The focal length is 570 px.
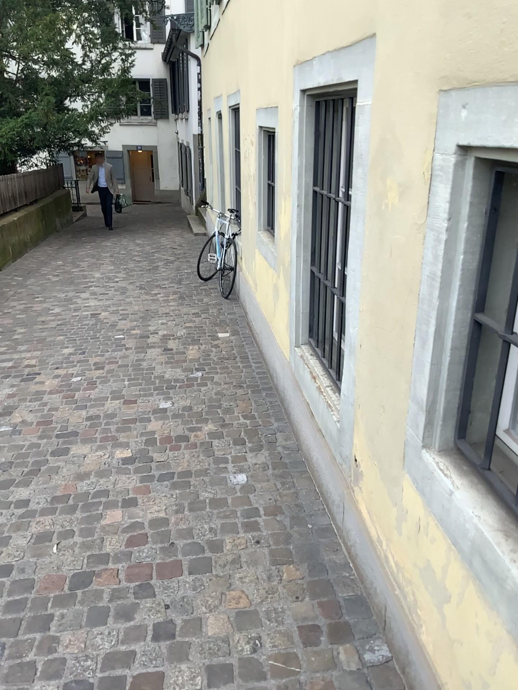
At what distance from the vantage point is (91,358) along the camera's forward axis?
15.3 feet

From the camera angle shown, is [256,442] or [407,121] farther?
[256,442]

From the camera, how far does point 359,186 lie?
1.91m

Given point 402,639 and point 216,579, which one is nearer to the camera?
point 402,639

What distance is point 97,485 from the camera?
2.83m

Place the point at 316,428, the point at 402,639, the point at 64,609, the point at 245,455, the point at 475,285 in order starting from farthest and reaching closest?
the point at 245,455 > the point at 316,428 > the point at 64,609 > the point at 402,639 > the point at 475,285

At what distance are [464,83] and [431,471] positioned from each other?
0.94m

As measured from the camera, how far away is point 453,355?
4.78 feet

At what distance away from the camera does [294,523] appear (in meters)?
2.47

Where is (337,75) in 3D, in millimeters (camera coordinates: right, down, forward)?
(293, -968, 2102)

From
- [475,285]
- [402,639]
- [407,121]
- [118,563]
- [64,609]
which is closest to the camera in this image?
[475,285]

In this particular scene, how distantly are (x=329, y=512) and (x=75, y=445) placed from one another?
155 cm

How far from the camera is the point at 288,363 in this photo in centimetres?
341

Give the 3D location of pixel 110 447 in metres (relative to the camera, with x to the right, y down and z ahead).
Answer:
(-0.83, 0.62, 3.20)

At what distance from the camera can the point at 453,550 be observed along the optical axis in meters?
1.38

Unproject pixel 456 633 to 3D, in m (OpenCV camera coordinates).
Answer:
(0.49, 0.73, 1.40)

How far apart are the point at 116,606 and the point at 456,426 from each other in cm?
136

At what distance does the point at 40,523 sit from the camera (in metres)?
2.54

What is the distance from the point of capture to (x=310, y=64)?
8.20 feet

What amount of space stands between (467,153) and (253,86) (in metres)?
3.73

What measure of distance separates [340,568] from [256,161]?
11.3ft

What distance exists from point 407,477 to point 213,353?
319cm

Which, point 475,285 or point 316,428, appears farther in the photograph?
point 316,428
